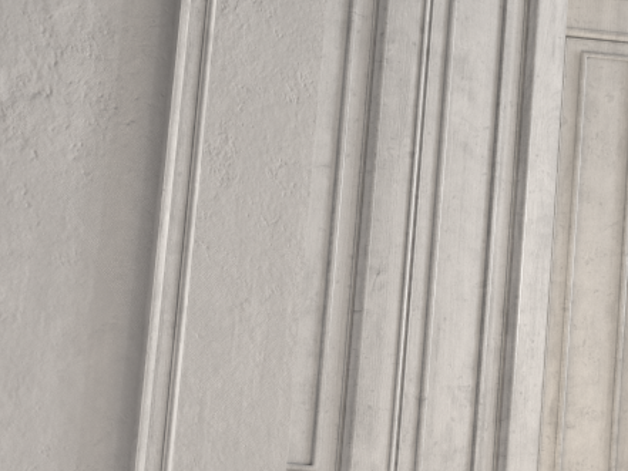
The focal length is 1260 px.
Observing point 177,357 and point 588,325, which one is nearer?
point 177,357

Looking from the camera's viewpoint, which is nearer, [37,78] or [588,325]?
[37,78]

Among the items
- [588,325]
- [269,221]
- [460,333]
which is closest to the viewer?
[269,221]

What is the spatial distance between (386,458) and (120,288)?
0.85 metres

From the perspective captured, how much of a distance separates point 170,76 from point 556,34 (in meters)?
1.23

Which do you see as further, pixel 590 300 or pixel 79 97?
pixel 590 300

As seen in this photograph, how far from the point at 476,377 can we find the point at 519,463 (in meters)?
0.28

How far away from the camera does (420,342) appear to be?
3.51 meters

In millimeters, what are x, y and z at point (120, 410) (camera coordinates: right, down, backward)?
(-473, 430, -3109)

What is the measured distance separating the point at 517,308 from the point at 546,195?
355mm

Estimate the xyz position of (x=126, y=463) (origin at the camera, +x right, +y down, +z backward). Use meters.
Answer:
(-0.46, 0.56, -3.09)

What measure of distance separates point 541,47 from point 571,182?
579 millimetres

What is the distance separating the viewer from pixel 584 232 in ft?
13.6

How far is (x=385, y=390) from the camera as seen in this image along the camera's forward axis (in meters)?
3.42

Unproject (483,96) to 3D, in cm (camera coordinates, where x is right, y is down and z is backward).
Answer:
(49, -40, -371)

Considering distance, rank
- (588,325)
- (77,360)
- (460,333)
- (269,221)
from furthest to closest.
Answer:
(588,325), (460,333), (269,221), (77,360)

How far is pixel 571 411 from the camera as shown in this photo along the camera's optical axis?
4.03 metres

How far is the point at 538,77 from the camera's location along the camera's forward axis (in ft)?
12.4

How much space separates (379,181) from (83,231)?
32.9 inches

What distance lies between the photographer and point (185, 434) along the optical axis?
3.16 metres

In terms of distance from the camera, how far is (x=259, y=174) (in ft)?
11.0

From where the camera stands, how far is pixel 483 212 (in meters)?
3.65

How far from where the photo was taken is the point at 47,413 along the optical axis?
120 inches
